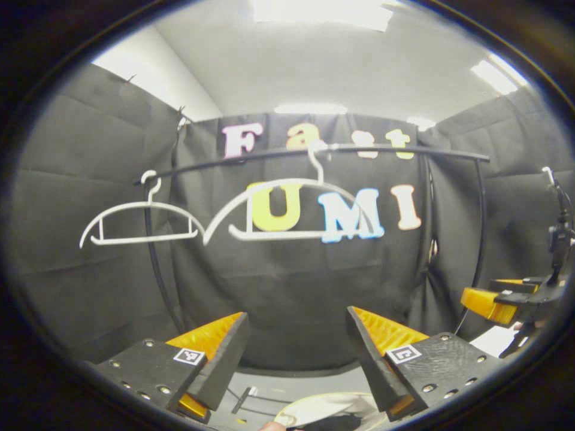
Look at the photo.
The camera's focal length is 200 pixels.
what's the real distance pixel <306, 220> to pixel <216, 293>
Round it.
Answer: 25 inches
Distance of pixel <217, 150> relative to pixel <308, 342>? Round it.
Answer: 51 inches
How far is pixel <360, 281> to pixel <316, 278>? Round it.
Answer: 9 inches
